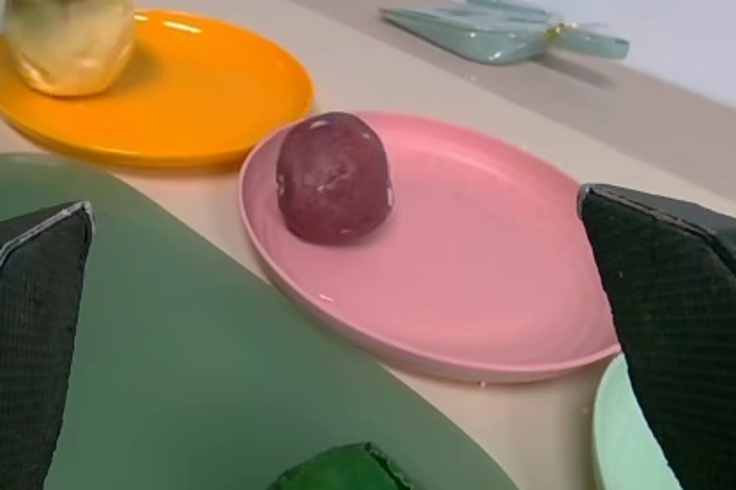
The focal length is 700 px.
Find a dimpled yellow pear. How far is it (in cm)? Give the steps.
Pixel: (69, 43)
Opposite edges: (12, 49), (134, 28)
Size in the image = √((134 - 12)² + (49 - 28)²) = 124 px
Real size ≈ 7.1 cm
Distance = focal length × real size / size in the image = 700 × 7.1 / 124 = 40.1 cm
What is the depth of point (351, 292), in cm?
30.0
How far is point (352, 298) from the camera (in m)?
0.30
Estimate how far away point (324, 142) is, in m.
0.31
